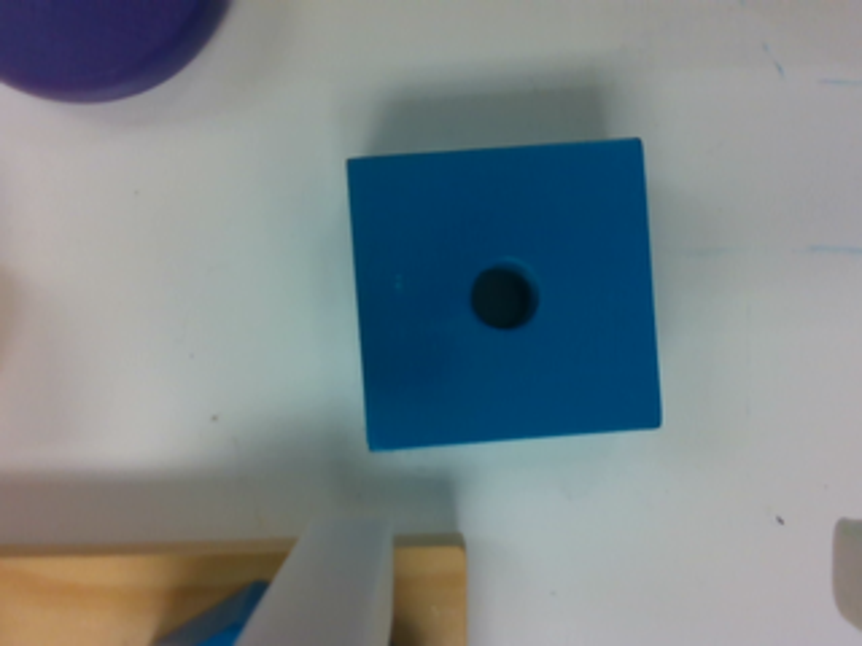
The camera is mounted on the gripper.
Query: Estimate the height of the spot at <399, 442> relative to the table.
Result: 28 millimetres
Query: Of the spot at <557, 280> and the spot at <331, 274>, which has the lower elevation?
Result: The spot at <331, 274>
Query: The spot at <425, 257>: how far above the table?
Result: 29 millimetres
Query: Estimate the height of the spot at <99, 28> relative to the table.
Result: 16 millimetres
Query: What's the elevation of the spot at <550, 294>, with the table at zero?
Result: 29 millimetres
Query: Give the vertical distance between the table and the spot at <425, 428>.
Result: 29 millimetres
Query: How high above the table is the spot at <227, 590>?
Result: 18 millimetres
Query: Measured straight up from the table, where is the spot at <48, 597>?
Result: 16 millimetres
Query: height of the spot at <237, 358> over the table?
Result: 0 millimetres
